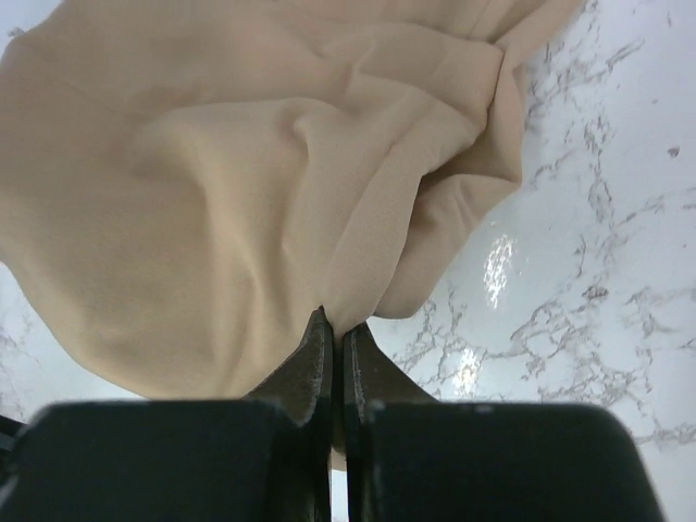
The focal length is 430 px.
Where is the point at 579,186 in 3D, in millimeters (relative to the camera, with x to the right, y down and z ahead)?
(127, -41, 230)

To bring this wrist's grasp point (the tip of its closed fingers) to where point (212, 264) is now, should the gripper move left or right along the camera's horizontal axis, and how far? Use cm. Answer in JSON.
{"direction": "left", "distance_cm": 5.2}

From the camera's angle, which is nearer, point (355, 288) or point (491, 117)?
point (355, 288)

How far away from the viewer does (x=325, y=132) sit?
16.3 centimetres

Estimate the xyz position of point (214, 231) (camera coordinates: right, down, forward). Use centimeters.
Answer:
(-5.3, -1.3, 17.3)

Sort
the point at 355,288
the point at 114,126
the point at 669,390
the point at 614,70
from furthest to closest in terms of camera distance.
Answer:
the point at 669,390, the point at 614,70, the point at 114,126, the point at 355,288

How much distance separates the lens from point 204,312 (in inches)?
6.72

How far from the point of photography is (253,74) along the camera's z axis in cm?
21.3

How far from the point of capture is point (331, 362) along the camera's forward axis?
3.94 inches

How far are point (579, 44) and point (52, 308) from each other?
27.3 cm

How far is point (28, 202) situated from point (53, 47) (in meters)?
0.073

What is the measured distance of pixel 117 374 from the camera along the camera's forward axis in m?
0.163

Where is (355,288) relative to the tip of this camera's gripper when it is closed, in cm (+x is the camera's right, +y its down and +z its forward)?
(0.5, -1.3, -2.4)

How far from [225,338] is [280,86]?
12.7 cm

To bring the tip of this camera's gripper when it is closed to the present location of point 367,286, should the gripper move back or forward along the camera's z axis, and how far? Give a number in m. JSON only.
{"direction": "back", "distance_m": 0.023}

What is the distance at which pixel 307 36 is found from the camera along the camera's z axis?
214 mm

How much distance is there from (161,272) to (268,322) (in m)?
0.049

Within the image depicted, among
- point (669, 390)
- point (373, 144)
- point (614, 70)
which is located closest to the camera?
point (373, 144)

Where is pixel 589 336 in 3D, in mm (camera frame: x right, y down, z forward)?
(141, 43, 244)

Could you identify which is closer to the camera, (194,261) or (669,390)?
(194,261)

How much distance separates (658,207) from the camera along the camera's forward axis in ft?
0.733

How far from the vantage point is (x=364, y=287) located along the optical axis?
0.411 feet

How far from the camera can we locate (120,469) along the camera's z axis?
31 millimetres

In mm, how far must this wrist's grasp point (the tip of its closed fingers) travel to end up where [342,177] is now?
51

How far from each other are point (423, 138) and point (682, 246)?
0.547 ft

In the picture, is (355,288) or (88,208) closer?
(355,288)

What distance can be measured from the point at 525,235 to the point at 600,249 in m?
0.040
